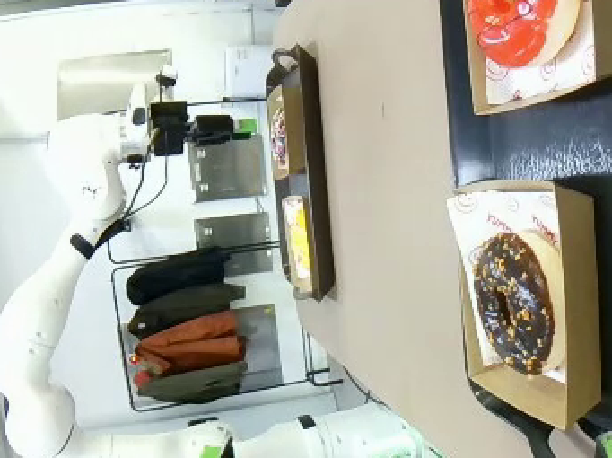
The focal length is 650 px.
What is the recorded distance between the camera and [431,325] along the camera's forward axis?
62.2 cm

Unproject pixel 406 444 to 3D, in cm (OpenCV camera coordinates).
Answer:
(17.0, 37.5, 108.1)

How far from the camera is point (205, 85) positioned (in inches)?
177.65

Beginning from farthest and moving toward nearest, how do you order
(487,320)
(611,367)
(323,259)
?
(323,259) → (487,320) → (611,367)

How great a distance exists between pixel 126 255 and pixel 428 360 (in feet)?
13.01

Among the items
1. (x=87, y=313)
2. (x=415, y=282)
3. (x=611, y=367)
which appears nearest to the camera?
(x=611, y=367)

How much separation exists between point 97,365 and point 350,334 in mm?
3853

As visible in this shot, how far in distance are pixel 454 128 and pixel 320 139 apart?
485mm

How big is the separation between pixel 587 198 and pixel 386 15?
1.246ft

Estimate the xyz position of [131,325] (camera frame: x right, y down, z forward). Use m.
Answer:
(-1.163, 0.623, 4.186)

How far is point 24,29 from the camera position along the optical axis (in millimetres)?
4223

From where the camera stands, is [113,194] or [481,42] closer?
[481,42]

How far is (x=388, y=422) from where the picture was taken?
3.651 ft

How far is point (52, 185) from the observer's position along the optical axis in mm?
4276

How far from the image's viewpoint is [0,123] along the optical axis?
4196 mm

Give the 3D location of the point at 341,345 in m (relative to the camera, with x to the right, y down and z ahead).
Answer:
(0.052, 0.174, 0.961)

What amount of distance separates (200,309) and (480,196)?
13.105 ft

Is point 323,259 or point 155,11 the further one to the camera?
point 155,11

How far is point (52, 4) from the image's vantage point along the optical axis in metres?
4.30

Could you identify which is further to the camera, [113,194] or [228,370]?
[228,370]

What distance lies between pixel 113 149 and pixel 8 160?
3662 mm

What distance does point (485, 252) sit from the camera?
42.7cm

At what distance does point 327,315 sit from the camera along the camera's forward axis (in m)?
1.02
